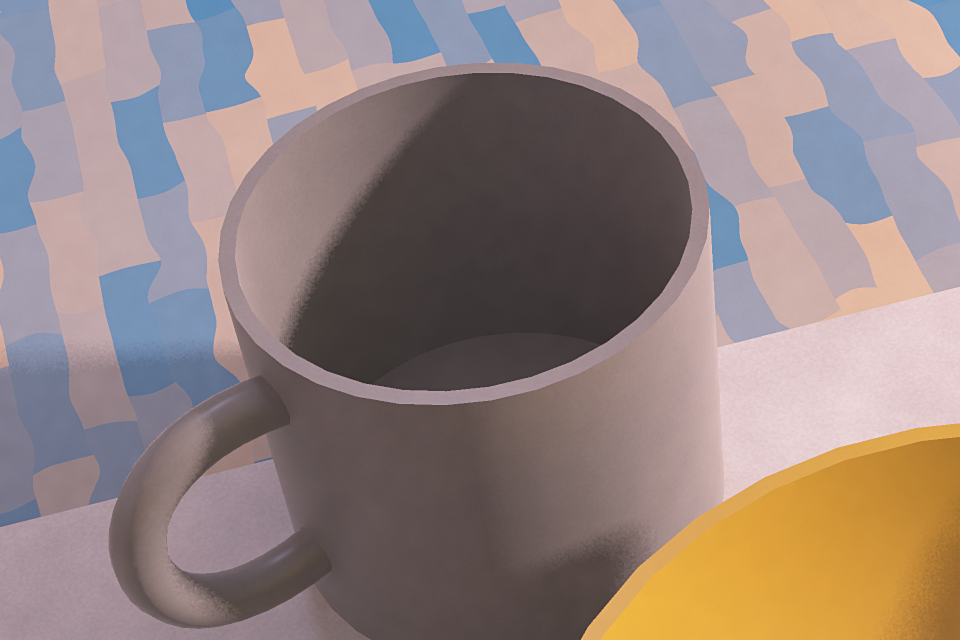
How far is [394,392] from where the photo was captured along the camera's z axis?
0.34 metres

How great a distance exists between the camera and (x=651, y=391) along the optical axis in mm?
350

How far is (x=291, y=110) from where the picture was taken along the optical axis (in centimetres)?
51.0

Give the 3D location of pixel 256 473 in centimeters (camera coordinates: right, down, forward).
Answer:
(-4.6, 3.2, 42.8)

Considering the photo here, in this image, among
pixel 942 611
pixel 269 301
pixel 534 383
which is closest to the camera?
pixel 534 383

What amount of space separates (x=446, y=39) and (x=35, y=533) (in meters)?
0.17

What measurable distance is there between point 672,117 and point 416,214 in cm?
10.0

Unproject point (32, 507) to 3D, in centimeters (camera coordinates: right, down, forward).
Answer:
(-9.3, 3.9, 42.9)

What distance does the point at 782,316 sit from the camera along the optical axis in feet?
1.45

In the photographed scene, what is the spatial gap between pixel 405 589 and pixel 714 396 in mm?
67

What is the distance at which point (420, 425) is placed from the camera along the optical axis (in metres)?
0.34

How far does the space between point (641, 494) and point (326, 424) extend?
2.31 inches

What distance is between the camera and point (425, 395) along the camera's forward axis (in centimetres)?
33.5

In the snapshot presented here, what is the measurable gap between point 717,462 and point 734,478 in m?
0.02

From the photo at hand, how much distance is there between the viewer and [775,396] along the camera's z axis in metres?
0.43

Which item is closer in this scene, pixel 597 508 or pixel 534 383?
pixel 534 383

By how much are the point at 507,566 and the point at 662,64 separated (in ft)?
0.59

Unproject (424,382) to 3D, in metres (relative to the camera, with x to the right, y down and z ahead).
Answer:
(-0.012, 0.013, 0.435)

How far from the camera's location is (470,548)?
360 millimetres

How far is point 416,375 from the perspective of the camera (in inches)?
17.19

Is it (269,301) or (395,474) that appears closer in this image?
(395,474)

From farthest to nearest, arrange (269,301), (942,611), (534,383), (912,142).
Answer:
(912,142) > (269,301) > (942,611) > (534,383)
